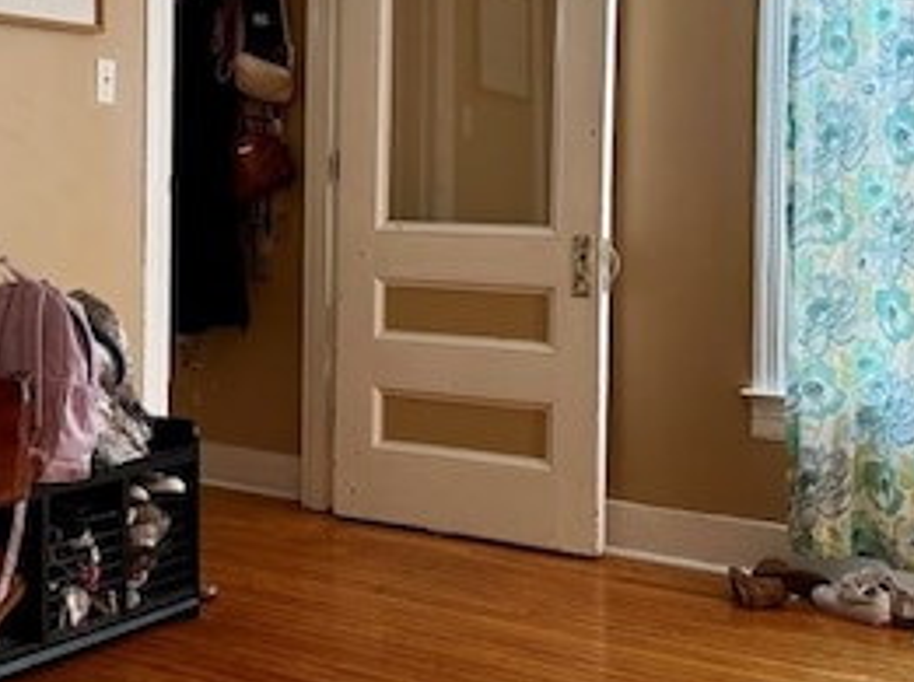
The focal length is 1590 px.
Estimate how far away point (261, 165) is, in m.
5.23
